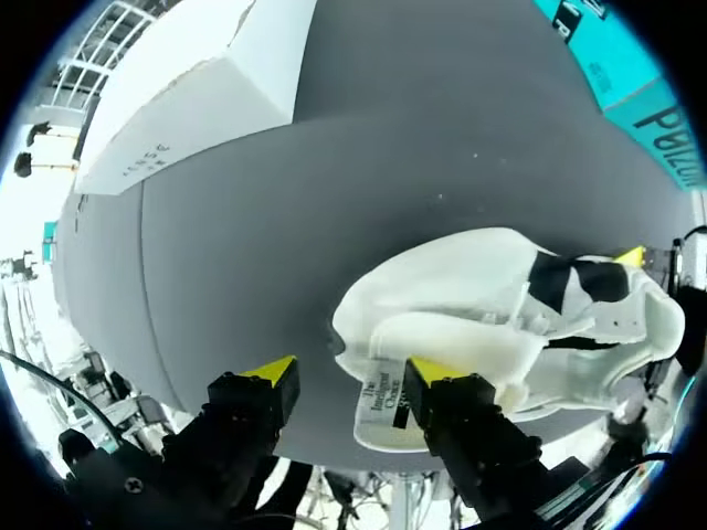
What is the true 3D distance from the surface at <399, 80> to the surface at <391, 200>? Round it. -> 11 centimeters
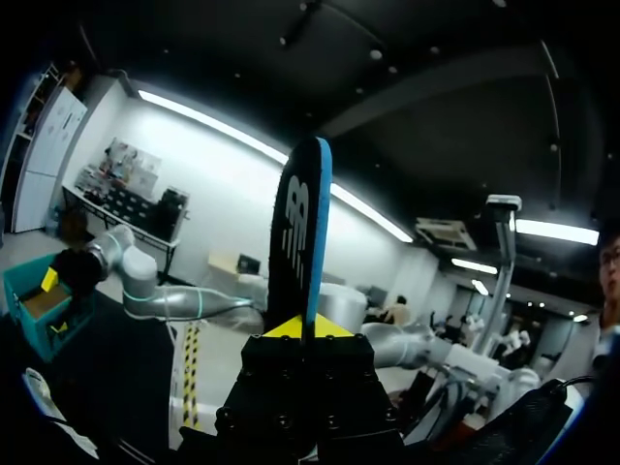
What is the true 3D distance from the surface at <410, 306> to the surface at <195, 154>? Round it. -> 530 centimeters
